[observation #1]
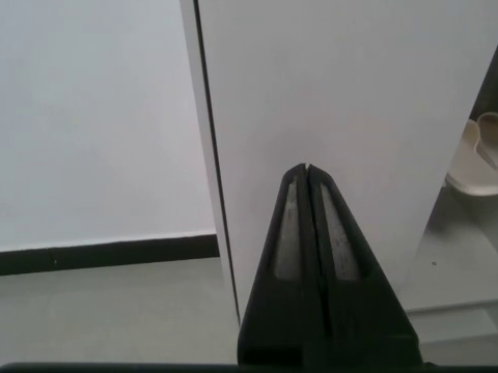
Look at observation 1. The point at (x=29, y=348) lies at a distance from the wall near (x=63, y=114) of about 42.1 cm.
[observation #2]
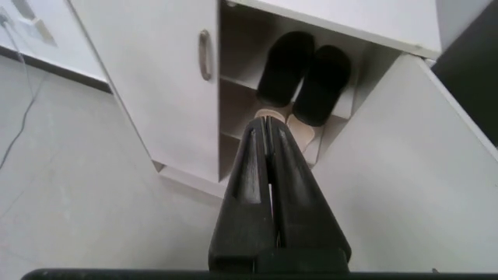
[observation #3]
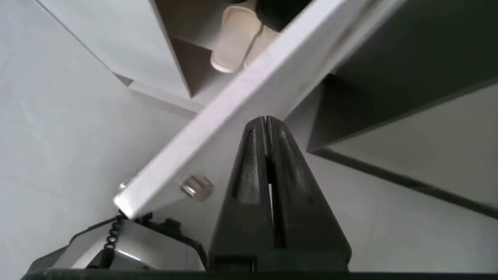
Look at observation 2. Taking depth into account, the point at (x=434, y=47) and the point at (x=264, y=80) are 30.4 cm apart.
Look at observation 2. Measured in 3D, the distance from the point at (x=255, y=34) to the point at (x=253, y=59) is 6.9 cm.
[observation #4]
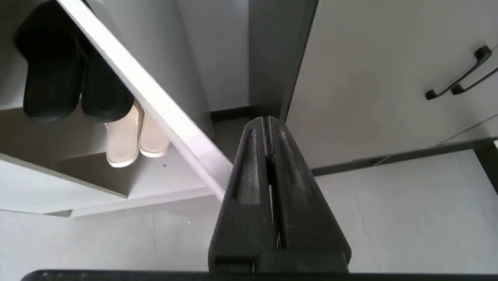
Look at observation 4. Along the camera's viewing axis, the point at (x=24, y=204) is 69.2 cm out.
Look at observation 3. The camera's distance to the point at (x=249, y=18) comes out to 55.7 cm.
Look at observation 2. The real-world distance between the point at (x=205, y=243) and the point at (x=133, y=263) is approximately 24.2 cm.
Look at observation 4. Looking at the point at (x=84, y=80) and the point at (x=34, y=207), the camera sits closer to the point at (x=84, y=80).
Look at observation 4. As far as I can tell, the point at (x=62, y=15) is 38.6 cm from the camera.
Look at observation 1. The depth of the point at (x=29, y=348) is 62.9 cm.
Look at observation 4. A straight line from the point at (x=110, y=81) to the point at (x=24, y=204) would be 56.1 cm long.
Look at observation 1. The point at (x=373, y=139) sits 29.1 cm from the camera.
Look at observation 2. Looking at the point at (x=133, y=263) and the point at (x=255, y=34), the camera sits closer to the point at (x=255, y=34).
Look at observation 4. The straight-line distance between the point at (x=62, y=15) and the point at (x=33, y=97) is 13.4 cm.
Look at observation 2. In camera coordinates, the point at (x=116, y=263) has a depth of 82.6 cm.
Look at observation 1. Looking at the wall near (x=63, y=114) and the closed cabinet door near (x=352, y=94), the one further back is the wall.
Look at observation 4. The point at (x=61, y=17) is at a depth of 38.5 cm.
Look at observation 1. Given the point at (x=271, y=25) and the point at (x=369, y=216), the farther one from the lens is the point at (x=369, y=216).
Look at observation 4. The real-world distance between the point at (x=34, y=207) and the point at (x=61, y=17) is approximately 62.9 cm.
